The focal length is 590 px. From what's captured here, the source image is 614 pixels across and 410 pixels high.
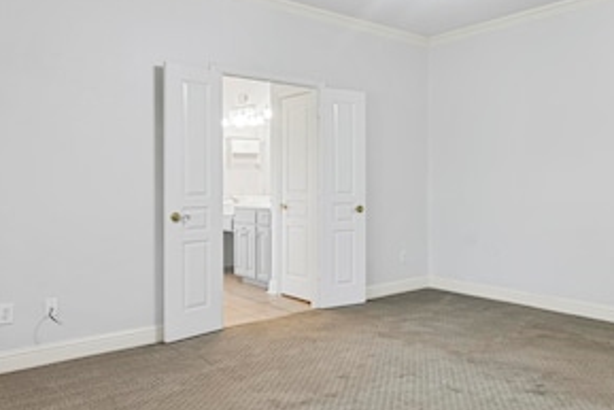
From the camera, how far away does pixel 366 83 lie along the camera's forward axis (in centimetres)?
597

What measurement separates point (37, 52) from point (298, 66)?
6.77 ft

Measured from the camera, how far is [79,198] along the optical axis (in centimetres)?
453

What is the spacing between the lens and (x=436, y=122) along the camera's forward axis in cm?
633

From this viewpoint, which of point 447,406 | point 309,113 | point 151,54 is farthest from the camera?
point 309,113

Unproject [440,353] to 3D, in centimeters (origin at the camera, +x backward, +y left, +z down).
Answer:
(-408, -97, 106)

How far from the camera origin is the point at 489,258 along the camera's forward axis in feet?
18.9

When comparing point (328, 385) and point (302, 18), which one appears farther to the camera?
point (302, 18)

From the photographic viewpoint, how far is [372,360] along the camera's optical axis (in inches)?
160

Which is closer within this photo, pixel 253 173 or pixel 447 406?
pixel 447 406

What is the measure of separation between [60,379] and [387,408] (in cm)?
210

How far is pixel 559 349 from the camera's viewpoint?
398 cm

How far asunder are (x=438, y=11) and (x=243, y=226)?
3.47 m

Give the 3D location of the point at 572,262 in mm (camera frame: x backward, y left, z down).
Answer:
(-4912, -2396, 525)

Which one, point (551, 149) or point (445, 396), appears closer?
point (445, 396)

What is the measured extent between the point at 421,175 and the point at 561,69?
6.64 feet

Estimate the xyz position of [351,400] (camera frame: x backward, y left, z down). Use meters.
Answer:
(-3.36, -0.28, 1.10)

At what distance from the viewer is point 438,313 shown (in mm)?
5254

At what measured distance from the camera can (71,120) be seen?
14.7 ft

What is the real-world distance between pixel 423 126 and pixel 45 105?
3.63 m

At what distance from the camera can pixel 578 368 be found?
140 inches

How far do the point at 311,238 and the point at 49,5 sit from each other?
9.43 ft

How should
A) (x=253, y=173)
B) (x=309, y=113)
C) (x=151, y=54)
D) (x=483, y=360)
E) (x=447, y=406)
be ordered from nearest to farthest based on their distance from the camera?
1. (x=447, y=406)
2. (x=483, y=360)
3. (x=151, y=54)
4. (x=309, y=113)
5. (x=253, y=173)
